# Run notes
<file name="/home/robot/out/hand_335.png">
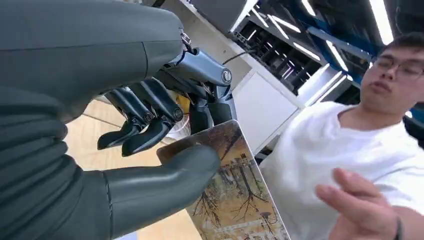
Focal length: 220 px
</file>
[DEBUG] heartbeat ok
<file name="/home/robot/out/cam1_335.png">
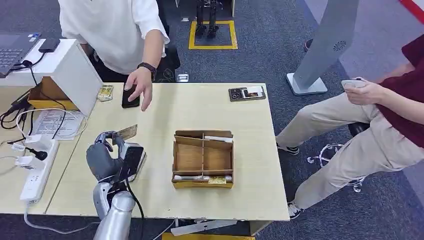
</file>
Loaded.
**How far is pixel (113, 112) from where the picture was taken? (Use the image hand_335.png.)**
16.9 in

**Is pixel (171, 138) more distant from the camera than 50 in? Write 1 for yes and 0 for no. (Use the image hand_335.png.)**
0

